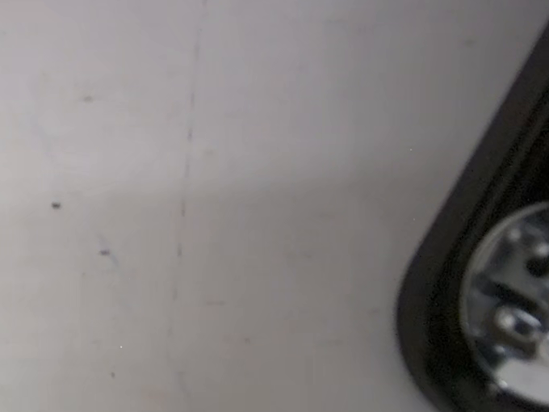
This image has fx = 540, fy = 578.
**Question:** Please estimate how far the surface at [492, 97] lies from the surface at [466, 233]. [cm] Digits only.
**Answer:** 2.3

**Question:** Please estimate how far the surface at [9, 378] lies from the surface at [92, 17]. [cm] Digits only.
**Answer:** 6.1

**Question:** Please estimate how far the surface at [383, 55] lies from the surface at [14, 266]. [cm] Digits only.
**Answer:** 7.0

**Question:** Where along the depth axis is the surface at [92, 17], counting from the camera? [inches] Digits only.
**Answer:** 3.8

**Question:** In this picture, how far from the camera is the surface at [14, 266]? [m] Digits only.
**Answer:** 0.087

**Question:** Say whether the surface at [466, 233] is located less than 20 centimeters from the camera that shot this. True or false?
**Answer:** True

